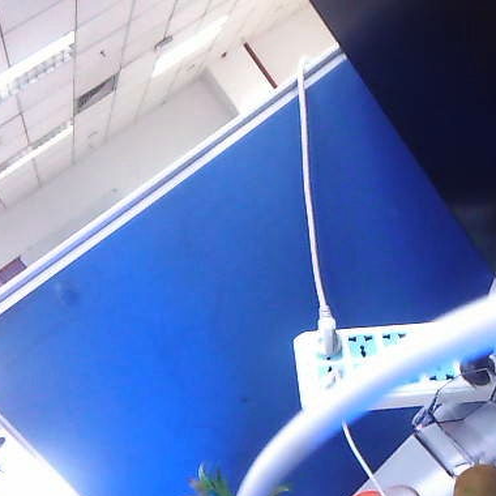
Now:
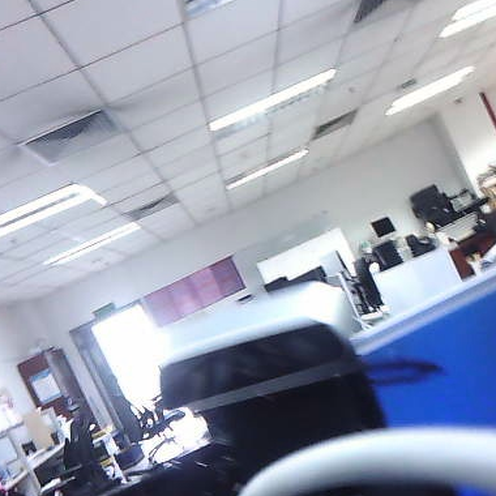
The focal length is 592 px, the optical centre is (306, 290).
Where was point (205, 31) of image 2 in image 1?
out of view
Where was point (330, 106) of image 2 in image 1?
[86, 73]
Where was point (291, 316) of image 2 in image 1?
moved
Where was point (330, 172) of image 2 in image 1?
[108, 146]
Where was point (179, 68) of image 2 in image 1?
out of view
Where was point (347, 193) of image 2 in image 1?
[132, 165]
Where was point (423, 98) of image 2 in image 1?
[186, 55]
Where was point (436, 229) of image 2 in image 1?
hidden
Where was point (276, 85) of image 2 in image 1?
[10, 56]
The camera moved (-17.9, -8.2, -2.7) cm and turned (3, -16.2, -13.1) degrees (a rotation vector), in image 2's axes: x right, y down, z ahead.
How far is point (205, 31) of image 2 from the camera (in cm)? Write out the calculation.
In image 1: out of view, so can't triangulate
Depth ≈ 321.6 cm
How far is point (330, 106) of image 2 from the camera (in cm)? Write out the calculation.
In image 1: (86, 73)
Lens distortion: small
With the camera's turn undone = (86, 73) rotated by (-3, 16.2, 13.1) degrees = (310, 94)
Shift in x = 310 - 330 = -20 px
Pixels from centre = 310 - 306 = 4 px
Depth = (focal length * move right - pixels from centre * move ahead) / shift = (592 * (-17.9) - 4 * (-2.7)) / (-20) = (-10596.8 - (-10.8)) / (-20) = -10586 / (-20) = 529.3 cm
